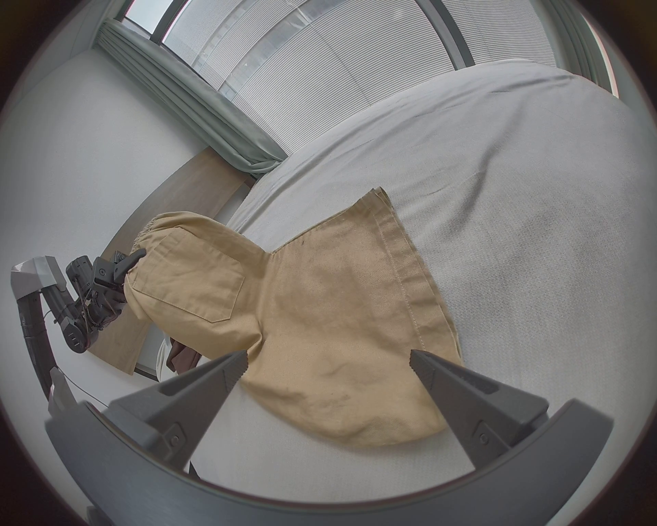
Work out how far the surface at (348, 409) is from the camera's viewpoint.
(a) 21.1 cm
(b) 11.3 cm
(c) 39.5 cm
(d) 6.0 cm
(b) 11.3 cm
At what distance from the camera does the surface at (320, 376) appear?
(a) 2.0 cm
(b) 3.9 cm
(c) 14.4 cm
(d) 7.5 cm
(c) 14.4 cm
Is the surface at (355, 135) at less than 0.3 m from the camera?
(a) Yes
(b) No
(b) No
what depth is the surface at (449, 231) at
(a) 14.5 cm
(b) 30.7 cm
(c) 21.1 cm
(a) 14.5 cm
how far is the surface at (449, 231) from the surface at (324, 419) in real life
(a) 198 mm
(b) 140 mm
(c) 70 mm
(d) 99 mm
(a) 198 mm
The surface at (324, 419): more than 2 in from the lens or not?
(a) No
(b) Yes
(b) Yes
